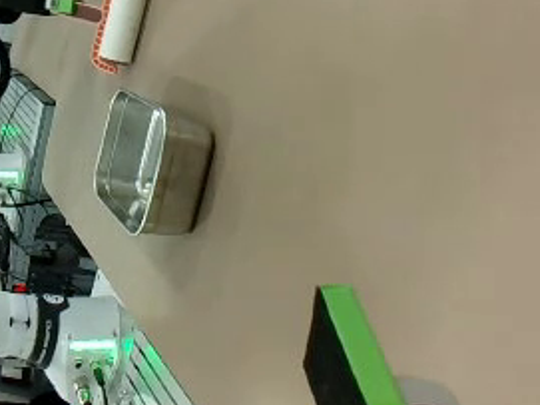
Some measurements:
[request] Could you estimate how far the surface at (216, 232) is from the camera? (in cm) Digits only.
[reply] 66
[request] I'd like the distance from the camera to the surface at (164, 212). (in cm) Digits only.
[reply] 67
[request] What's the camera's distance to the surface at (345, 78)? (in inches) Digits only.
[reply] 20
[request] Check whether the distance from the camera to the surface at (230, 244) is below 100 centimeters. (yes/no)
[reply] Yes.
